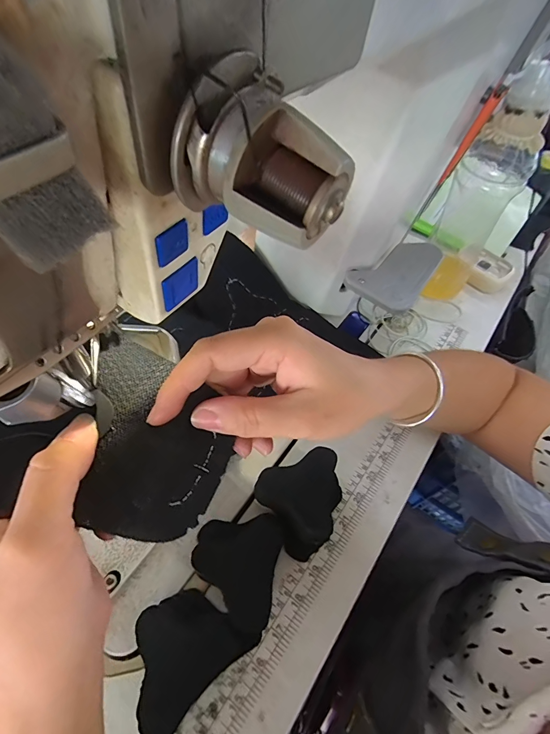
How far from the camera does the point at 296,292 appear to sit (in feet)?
1.412

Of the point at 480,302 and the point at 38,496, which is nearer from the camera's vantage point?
the point at 38,496

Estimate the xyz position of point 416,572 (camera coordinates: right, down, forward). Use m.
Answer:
(0.167, 0.242, 0.423)

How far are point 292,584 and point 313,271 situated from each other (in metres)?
0.304

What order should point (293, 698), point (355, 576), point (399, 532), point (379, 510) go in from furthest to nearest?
point (399, 532), point (379, 510), point (355, 576), point (293, 698)

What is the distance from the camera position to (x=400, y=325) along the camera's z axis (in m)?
0.454

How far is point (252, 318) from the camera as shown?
1.325ft

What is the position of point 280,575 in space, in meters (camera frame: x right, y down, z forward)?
(0.005, 0.176, 0.302)

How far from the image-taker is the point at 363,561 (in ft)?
1.018

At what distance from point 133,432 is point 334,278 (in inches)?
11.19

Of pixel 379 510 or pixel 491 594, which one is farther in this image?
pixel 379 510

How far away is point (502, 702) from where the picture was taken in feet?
0.650

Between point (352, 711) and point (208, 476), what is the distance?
9.27 inches

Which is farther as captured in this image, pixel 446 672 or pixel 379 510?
pixel 379 510

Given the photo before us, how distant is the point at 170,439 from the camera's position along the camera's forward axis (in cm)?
17.6

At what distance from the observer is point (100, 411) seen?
0.169 m

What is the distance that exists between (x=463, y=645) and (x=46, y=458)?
11.28 inches

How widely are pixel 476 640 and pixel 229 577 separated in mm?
173

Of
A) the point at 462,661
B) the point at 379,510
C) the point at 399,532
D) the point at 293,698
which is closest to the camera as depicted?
the point at 462,661

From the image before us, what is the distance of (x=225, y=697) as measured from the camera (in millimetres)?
259

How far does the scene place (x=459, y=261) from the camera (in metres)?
0.491

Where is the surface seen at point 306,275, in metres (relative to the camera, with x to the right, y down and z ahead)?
(0.035, -0.103, 0.404)

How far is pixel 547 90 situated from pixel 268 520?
0.430 metres
